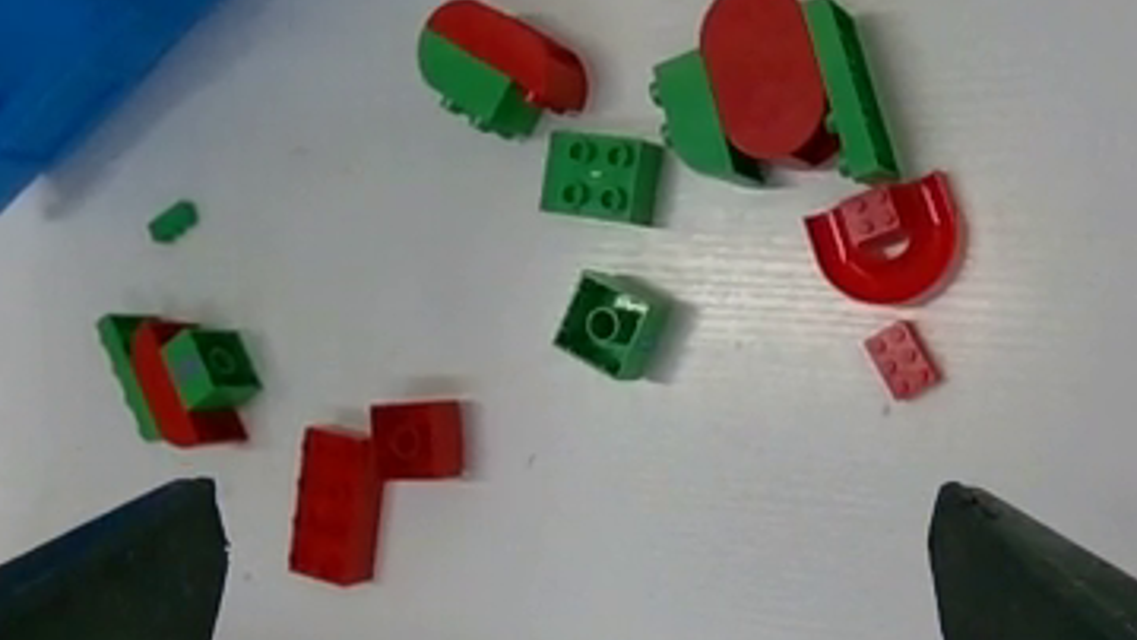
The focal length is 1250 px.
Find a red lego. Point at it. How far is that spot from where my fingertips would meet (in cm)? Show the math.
Where the fingertips would meet: at (571, 512), depth: about 14.9 cm
Red lego: at (419, 438), depth: about 50.1 cm
Ahead = object depth - fingertip depth = 50.1 - 14.9 = 35.2 cm
Right of the fingertips: about -7.5 cm
Down from the fingertips: about 1.6 cm
Distance = sqrt(ahead^2 + right^2 + down^2) = sqrt(35.2^2 + (-7.5)^2 + 1.6^2) = 36.0 cm
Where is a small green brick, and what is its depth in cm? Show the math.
Pixel: (597, 172)
Opposite edges: (545, 168), (657, 185)
Size in the image = sqrt((657 - 545)^2 + (185 - 168)^2) = 113 px
Actual size: about 4.5 cm
Distance from the camera = focal length * actual size / size in the image = 1250 * 4.5 / 113 = 49.8 cm
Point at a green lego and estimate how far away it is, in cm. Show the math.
Pixel: (616, 315)
Opposite edges: (595, 367), (633, 280)
Size in the image = sqrt((633 - 595)^2 + (367 - 280)^2) = 95 px
Actual size: about 3.7 cm
Distance from the camera = focal length * actual size / size in the image = 1250 * 3.7 / 95 = 48.7 cm
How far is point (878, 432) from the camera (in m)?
0.44
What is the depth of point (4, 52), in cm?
63.8
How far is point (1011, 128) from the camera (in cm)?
41.7
